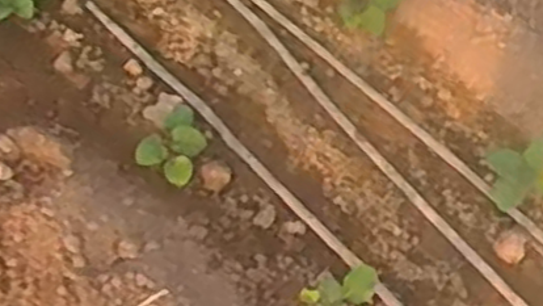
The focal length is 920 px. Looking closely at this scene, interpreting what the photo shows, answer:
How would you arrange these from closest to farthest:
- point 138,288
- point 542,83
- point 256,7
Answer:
point 138,288 → point 542,83 → point 256,7

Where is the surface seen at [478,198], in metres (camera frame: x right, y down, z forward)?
(0.437, 0.097, 1.928)

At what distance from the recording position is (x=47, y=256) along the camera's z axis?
1829 mm

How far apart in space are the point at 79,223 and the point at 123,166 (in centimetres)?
21.0

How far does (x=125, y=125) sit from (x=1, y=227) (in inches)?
13.71

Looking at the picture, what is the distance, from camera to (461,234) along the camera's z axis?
6.213 ft

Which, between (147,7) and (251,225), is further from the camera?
(147,7)

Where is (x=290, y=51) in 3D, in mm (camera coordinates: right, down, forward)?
(44, -231, 2118)

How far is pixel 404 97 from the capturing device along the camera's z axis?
2.075 meters

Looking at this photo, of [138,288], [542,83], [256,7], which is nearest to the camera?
[138,288]

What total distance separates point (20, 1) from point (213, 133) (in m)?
0.608

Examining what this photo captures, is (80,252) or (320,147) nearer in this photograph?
(80,252)

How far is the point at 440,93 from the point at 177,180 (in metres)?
0.616

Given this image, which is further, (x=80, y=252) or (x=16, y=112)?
(x=16, y=112)

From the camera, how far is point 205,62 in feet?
7.103

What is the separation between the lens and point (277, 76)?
6.895 ft

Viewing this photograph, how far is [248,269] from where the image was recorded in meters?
1.842

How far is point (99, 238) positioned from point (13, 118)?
41.2 cm

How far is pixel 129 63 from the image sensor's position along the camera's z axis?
6.949 ft

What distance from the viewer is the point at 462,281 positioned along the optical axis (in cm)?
185.2

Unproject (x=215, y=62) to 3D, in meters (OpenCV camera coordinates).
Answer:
(-0.128, -0.210, 2.161)

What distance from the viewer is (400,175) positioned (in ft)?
6.488

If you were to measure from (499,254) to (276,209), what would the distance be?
469 mm
